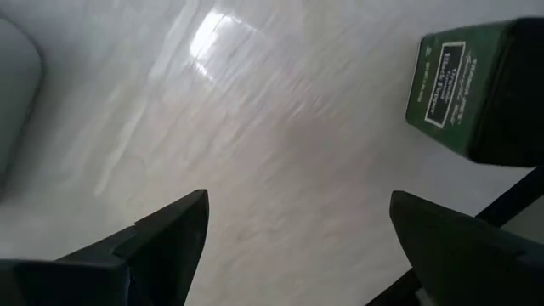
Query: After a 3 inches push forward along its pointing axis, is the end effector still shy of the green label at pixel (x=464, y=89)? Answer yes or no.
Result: no
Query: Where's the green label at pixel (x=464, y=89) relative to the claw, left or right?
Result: right
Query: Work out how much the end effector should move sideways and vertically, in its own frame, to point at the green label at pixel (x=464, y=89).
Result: 3.1 inches right, then 1.5 inches up
